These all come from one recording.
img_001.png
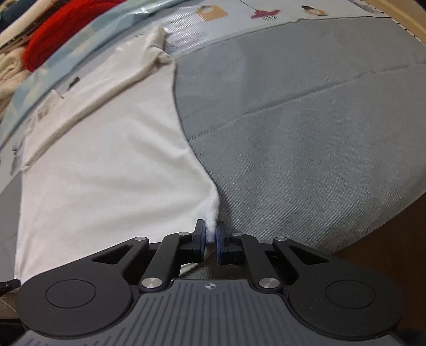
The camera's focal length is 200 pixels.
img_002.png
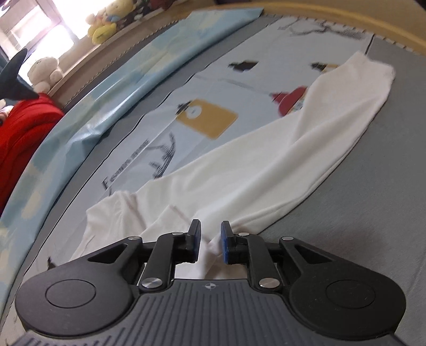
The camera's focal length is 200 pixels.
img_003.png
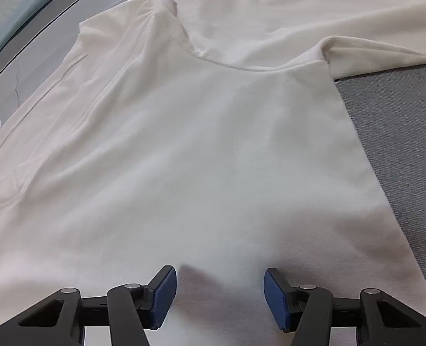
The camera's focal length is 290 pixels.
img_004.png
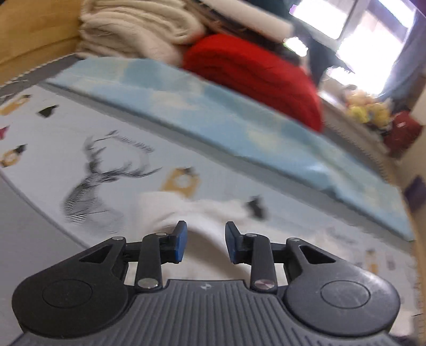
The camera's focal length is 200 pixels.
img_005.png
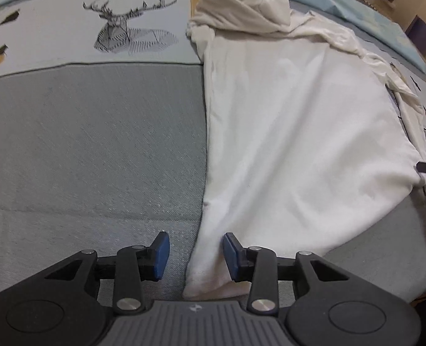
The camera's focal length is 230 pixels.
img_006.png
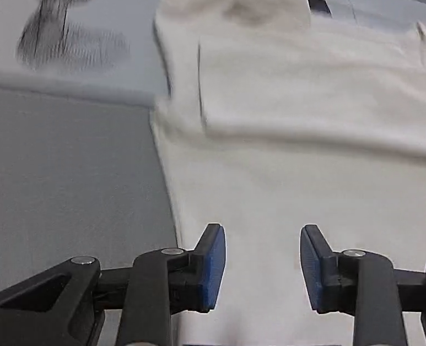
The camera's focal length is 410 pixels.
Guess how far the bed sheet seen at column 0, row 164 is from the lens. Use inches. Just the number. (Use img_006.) 12.4
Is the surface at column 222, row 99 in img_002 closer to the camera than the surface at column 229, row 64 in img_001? No
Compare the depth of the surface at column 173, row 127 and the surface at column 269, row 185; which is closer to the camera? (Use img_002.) surface at column 269, row 185
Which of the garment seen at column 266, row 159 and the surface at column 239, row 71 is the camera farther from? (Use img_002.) surface at column 239, row 71
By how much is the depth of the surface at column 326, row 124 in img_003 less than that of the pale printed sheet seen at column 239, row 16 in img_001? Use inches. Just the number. 6.6
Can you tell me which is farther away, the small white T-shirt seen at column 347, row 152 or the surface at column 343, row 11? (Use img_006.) surface at column 343, row 11
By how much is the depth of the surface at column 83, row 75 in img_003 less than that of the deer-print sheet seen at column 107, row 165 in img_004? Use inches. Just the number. 4.2
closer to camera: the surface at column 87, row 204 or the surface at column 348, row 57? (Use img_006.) surface at column 87, row 204
